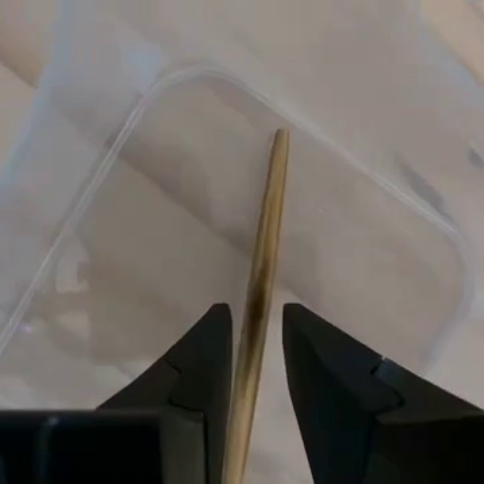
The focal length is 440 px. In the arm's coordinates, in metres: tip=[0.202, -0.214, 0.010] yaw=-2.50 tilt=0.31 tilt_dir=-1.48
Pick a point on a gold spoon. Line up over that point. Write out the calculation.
Gold spoon: pixel (261, 289)
Going straight down, the gripper lands at: (249, 301)
Gap right in the image: about 0.004 m
Gap up in the image: about 0.003 m
Image right, in the arm's axes = (cos(yaw), sin(yaw)) = (cos(-2.50), sin(-2.50)) = (-0.801, -0.598)
Image up, in the arm's axes = (-sin(yaw), cos(yaw)) = (0.598, -0.801)
Move = gap right * image right + gap up * image up = 0.004 * (-0.801, -0.598) + 0.003 * (0.598, -0.801) = (-0.001, -0.005) m
New position = tip + move = (0.202, -0.214) + (-0.001, -0.005) = (0.201, -0.219) m
Length of the move = sqrt((-0.001)^2 + (-0.005)^2) = 0.005 m
Lined up already (within 0.02 m)? 0.005 < 0.02, so yes
